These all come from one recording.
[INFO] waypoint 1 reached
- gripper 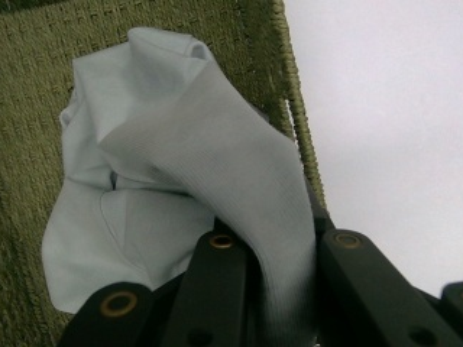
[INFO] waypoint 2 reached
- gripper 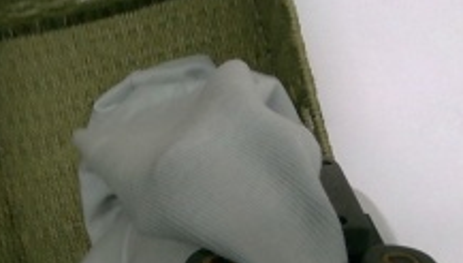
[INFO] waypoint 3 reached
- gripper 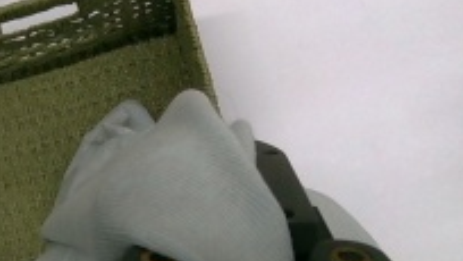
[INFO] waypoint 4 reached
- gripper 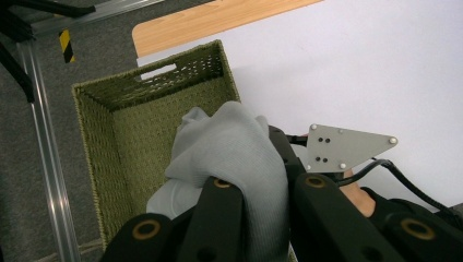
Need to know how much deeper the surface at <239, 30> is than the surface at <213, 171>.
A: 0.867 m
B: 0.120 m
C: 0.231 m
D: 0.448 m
D

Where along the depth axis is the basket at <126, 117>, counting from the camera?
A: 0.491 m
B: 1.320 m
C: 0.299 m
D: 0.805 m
A

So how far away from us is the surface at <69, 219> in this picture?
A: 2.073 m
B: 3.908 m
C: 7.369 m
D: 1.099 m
D

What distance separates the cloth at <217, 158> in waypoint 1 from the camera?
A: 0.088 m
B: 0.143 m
A

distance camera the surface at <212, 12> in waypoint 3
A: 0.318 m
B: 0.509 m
B

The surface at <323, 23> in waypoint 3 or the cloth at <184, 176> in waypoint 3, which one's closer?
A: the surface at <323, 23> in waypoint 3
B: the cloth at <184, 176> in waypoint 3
B

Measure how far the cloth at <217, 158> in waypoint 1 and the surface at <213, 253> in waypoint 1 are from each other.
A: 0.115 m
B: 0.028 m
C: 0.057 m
B

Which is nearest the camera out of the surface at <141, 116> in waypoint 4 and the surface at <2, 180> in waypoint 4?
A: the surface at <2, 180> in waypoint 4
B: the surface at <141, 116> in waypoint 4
B

